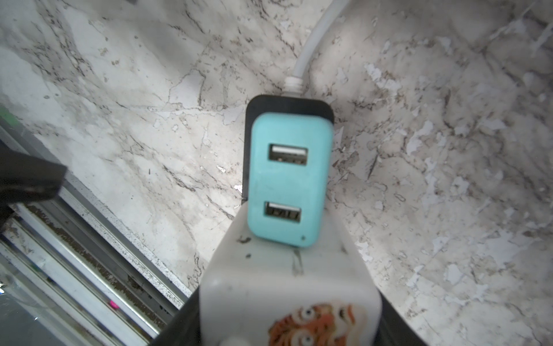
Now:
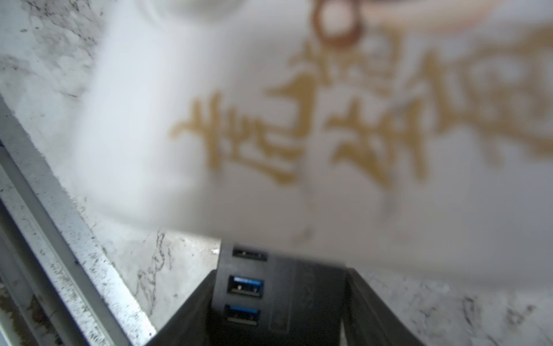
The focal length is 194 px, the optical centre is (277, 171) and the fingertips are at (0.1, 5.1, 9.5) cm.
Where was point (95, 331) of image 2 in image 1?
[168, 293]
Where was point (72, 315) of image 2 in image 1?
[153, 285]
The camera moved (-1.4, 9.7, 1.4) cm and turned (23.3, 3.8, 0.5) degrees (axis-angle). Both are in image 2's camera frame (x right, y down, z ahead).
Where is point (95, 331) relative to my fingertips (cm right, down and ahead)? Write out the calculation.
In image 1: (168, 293)
Lens distortion: small
Without the rotation = (168, 293) rotated by (-23.3, -3.8, -0.5) degrees = (89, 469)
Shift in y = 469 − 331 = 138 px
Pixels from centre = 469 − 171 = 298 px
Depth = (focal length × move down − pixels from centre × move ahead) ÷ shift = (194 × 9.7 − 298 × 1.4) ÷ 138 = (1881.8 − 417.2) ÷ 138 = 1464.6 ÷ 138 = 10.6 cm
Right of the camera ≈ -10.0 cm
Down from the camera ≈ 8.2 cm
From the fingertips = (right, down, depth) − fingertips = (-10.0, 8.2, 10.6) − (0.1, 5.1, 9.5) = (-10.1, 3.1, 1.1) cm
Between the fingers? no
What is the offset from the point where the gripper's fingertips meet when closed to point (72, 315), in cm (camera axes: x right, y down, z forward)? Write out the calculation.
In image 1: (153, 285)
Lens distortion: small
Without the rotation = (153, 285) rotated by (-23.3, -3.8, -0.5) degrees = (69, 453)
Shift in y = 453 − 315 = 138 px
Pixels from centre = 453 − 171 = 282 px
Depth = (focal length × move down − pixels from centre × move ahead) ÷ shift = (194 × 9.7 − 282 × 1.4) ÷ 138 = (1881.8 − 394.8) ÷ 138 = 1487 ÷ 138 = 10.8 cm
Right of the camera ≈ -11.5 cm
Down from the camera ≈ 7.5 cm
From the fingertips = (right, down, depth) − fingertips = (-11.5, 7.5, 10.8) − (0.1, 5.1, 9.5) = (-11.6, 2.4, 1.3) cm
Between the fingers? no
